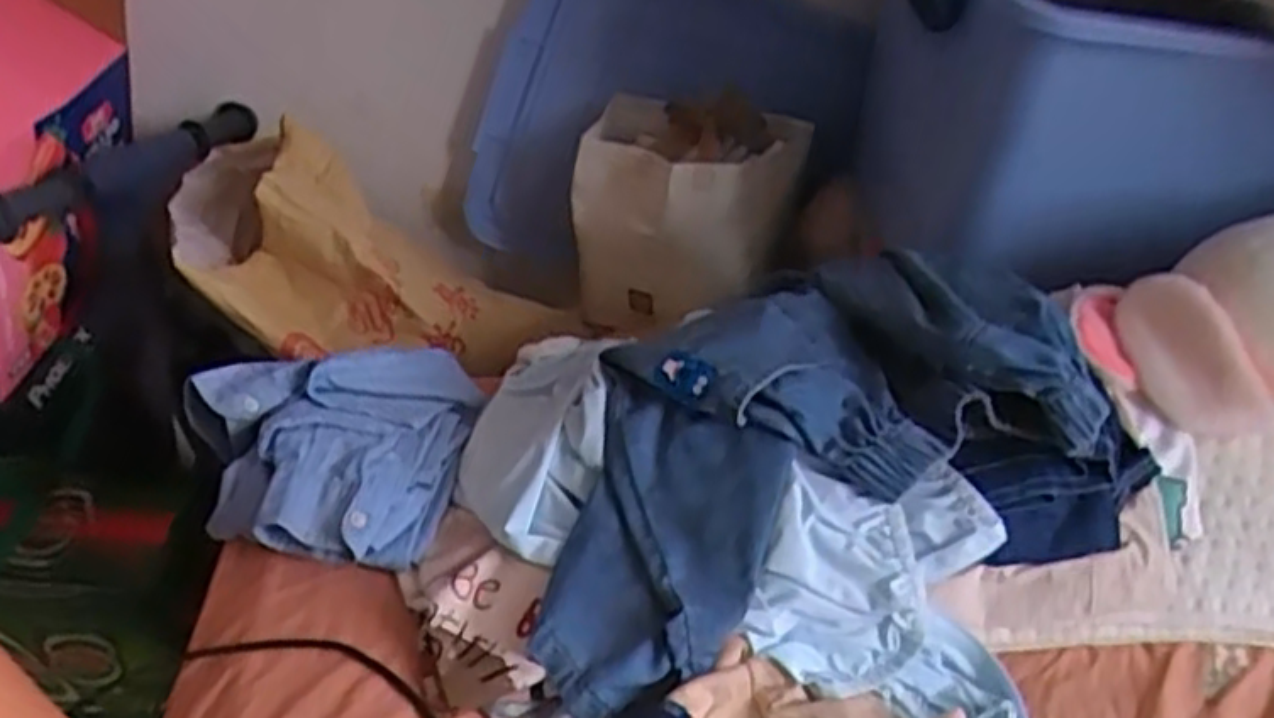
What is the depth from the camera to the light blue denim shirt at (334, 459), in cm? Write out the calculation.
Edge pixels: (184, 399), (487, 399)
Real span parallel to the image plane ≈ 21.4 cm
Apparent span = 487 - 184 = 303 px
Focal length ≈ 1080 px
Depth = focal length × real span / apparent span = 1080 × 21.4 / 303 = 76.3 cm
